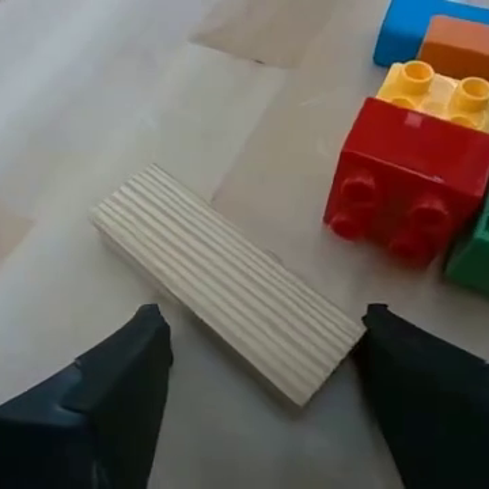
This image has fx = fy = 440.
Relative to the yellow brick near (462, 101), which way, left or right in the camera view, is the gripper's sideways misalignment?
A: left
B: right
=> A
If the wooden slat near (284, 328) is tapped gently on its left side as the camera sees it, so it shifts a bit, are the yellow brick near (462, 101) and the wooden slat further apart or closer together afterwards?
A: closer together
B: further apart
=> A
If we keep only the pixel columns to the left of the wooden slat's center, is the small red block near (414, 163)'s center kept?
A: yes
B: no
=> B
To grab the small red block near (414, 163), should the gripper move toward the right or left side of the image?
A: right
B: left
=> A
